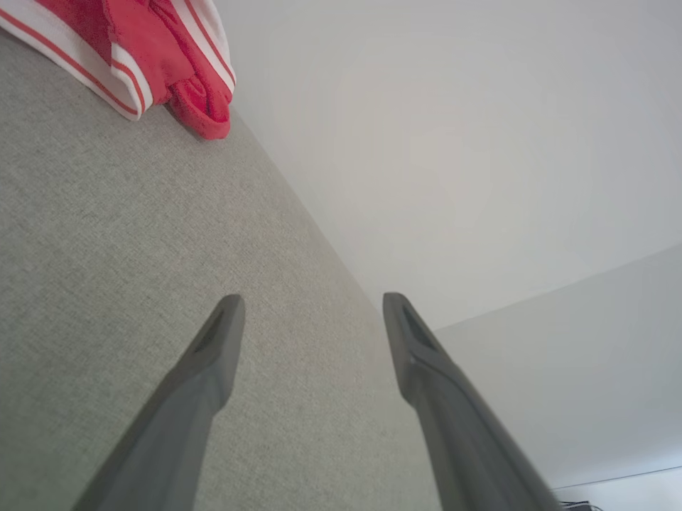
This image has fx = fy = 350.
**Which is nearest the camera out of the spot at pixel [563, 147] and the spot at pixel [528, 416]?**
The spot at pixel [563, 147]

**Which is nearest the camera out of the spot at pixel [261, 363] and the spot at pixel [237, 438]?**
The spot at pixel [237, 438]

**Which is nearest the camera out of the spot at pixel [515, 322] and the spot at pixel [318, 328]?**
The spot at pixel [318, 328]

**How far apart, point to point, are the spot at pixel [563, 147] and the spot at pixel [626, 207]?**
About 18.1 cm

